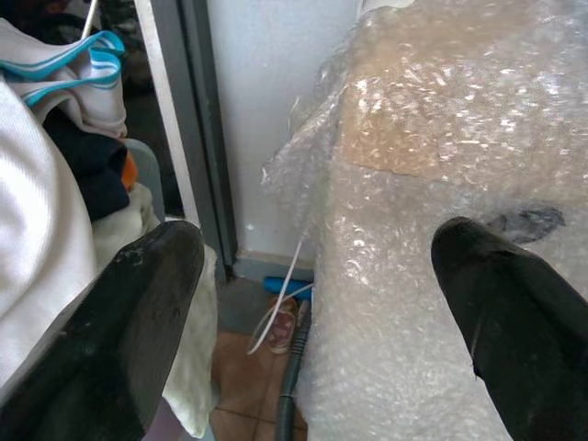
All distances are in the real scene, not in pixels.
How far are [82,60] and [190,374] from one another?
10.30 inches

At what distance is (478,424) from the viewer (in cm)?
24.8

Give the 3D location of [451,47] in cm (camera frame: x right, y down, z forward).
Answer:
(6.6, -7.4, 15.9)

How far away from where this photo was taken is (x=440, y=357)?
22.7cm

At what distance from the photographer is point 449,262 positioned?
0.093 meters

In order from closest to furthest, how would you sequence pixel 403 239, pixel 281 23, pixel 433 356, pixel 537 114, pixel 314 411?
1. pixel 537 114
2. pixel 403 239
3. pixel 433 356
4. pixel 314 411
5. pixel 281 23

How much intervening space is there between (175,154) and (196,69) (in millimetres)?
254

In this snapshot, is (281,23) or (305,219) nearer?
(305,219)

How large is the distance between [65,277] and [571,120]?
0.258 meters

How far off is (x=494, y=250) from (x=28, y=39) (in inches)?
12.96

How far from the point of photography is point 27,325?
20.0cm

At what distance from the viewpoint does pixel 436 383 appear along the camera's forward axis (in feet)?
0.786

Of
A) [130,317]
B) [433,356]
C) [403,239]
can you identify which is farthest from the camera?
[433,356]

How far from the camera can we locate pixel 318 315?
0.271 metres

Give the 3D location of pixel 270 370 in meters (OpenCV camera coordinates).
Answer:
(-0.064, 0.353, 0.879)

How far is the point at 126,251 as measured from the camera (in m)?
0.078

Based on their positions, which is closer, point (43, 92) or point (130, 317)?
point (130, 317)

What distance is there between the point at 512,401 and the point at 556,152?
4.95 inches

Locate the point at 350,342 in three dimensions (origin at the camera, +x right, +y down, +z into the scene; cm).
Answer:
(3.5, 8.1, 25.0)

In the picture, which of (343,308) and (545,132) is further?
(343,308)

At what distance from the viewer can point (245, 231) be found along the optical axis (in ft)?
3.179

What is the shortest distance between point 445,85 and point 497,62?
2.1cm

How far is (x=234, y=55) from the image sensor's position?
735 mm
